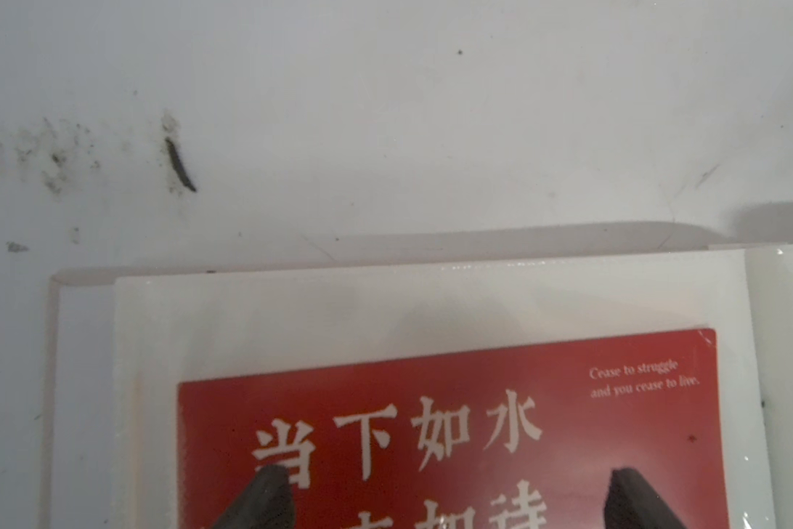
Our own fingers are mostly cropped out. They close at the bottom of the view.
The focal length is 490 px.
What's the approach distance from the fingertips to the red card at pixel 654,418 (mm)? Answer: About 37 millimetres
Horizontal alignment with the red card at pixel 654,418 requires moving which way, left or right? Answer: Right
